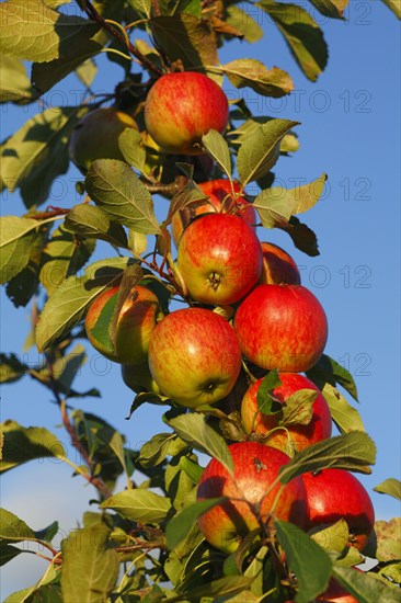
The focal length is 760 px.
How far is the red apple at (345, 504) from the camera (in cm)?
195.6
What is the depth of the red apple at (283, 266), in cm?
238.5
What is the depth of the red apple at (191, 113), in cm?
254.5
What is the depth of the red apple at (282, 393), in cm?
202.7
